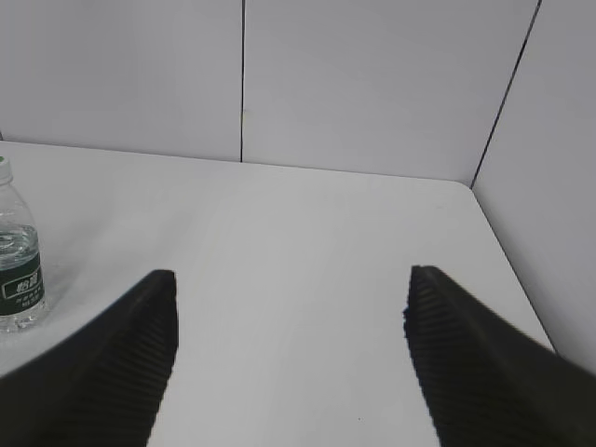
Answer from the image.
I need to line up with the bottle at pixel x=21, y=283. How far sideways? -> left 246 millimeters
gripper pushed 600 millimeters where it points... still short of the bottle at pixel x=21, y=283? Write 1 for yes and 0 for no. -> 0
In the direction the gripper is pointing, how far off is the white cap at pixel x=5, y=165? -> approx. 282 millimeters
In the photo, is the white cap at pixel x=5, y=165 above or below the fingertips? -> above
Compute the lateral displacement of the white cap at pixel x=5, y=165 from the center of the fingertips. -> left 244 millimeters
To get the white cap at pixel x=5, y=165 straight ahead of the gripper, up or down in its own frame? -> down
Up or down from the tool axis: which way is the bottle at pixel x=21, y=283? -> down
